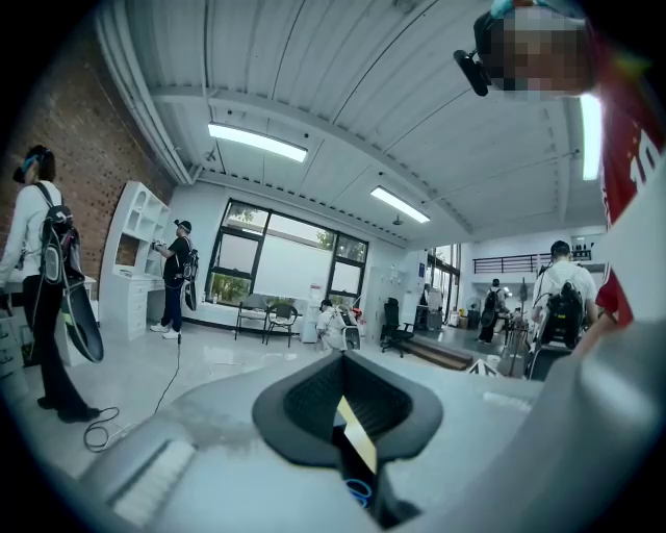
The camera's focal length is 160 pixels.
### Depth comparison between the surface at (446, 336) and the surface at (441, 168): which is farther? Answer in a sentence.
The surface at (446, 336) is more distant.

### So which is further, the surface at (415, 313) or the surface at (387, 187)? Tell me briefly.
The surface at (415, 313).

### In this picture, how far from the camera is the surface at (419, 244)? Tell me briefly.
4.02m, roughly.

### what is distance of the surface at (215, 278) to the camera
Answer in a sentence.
I'd estimate 2.72m.

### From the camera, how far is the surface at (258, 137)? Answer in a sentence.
Its depth is about 1.28m.

